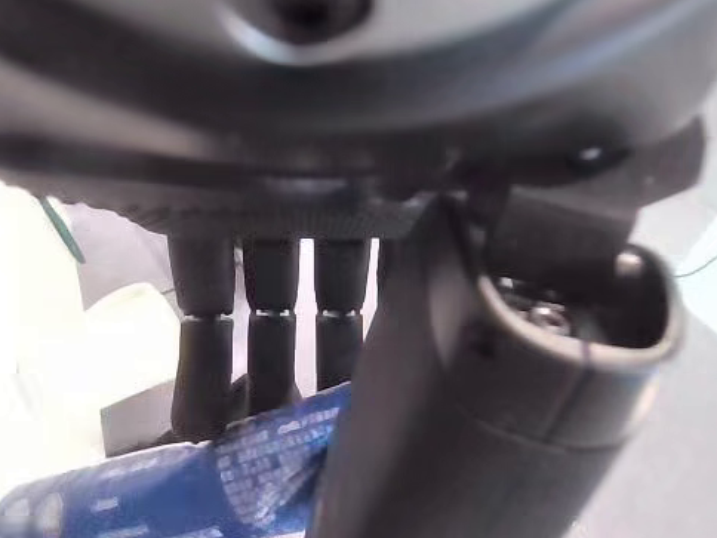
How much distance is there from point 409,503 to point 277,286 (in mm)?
84

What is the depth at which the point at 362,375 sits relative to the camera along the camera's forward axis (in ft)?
0.235

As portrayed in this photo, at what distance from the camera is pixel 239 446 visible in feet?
0.370

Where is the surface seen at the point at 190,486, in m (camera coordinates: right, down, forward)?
(-0.046, 0.059, 0.115)

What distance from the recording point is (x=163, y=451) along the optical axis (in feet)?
0.417

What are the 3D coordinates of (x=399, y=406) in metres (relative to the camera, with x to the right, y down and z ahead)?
(0.006, 0.019, 0.062)

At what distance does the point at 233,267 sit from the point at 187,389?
0.129ft

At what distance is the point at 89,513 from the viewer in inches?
5.04

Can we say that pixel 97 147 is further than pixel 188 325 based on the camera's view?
No

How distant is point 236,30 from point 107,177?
0.085ft

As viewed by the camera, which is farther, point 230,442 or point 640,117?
point 230,442

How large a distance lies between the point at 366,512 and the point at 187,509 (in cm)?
7.1

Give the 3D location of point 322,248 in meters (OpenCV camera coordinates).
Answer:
(-0.010, -0.006, 0.131)

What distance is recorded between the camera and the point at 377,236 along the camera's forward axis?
0.089m

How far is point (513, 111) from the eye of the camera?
0.051 metres

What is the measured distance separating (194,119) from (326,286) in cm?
8.7

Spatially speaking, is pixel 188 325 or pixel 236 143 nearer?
pixel 236 143

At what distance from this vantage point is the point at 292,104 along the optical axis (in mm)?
51

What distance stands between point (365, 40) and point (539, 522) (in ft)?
0.205

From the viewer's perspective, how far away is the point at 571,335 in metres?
0.053

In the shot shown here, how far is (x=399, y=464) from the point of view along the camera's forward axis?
0.203 ft
